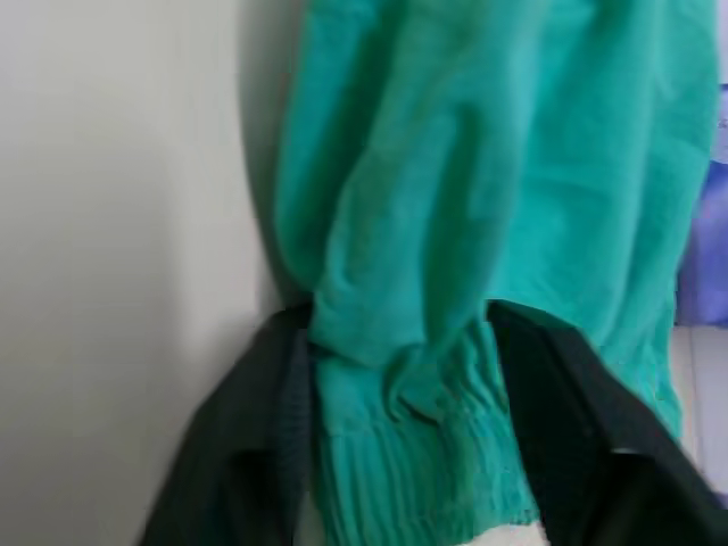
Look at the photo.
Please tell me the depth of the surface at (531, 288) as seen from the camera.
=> The range from the camera to the surface at (531, 288) is 11.7 cm.
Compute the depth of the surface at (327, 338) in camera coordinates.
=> Relative to the camera, the surface at (327, 338) sits at a depth of 8.3 cm.
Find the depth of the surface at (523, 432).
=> The z-distance from the camera to the surface at (523, 432) is 7.9 cm.
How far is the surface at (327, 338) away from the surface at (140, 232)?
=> Measured point to point, the surface at (327, 338) and the surface at (140, 232) are 3.6 cm apart.
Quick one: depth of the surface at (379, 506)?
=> The surface at (379, 506) has a depth from the camera of 9.1 cm.
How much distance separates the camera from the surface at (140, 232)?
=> The estimated depth of the surface at (140, 232) from the camera is 7.2 cm.
